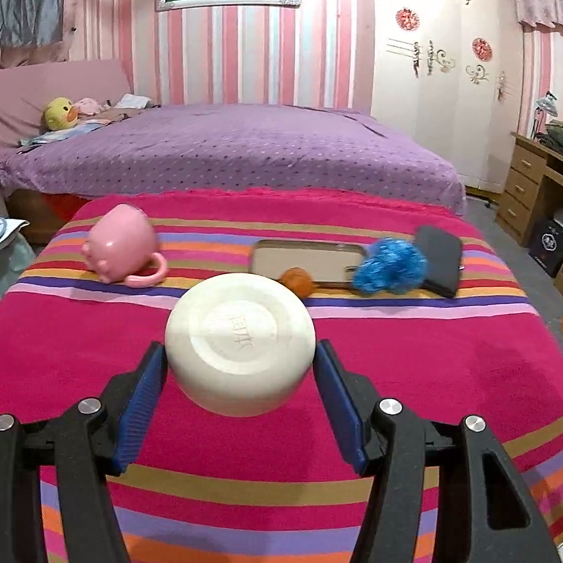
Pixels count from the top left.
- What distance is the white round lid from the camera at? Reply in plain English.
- The white round lid is at a depth of 10.9 cm.
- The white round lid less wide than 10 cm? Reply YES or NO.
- YES
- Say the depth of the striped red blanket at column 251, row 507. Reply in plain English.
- The depth of the striped red blanket is 15.4 cm.
